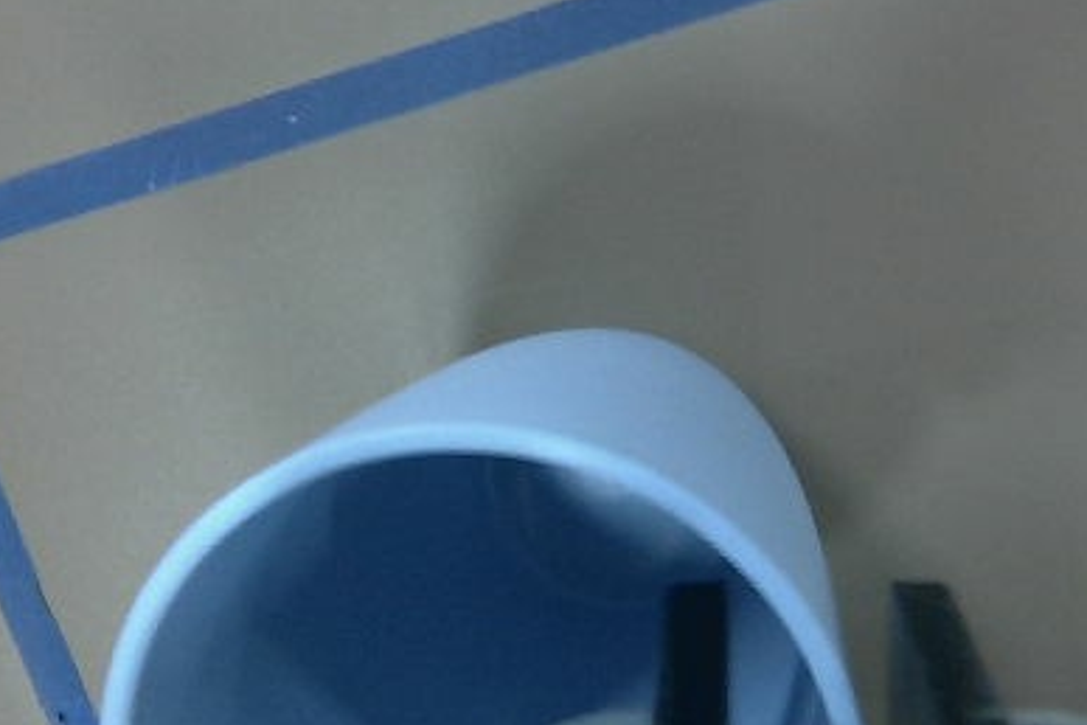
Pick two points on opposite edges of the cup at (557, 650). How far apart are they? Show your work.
Real size ≈ 7.3 cm
Endpoints: (150, 581), (856, 702)
Apparent size = √((856 - 150)² + (702 - 581)²) = 716 px
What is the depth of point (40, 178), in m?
0.232
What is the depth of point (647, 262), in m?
0.227
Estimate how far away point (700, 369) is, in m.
0.221
